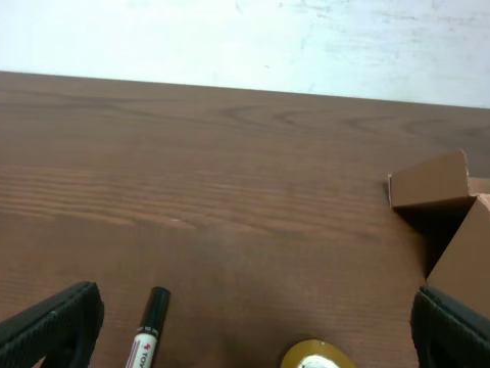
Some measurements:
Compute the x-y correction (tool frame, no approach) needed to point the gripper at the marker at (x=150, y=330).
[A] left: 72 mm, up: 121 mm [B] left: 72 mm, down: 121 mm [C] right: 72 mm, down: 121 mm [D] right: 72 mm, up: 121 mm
B
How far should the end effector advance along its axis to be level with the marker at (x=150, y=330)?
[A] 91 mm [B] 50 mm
A
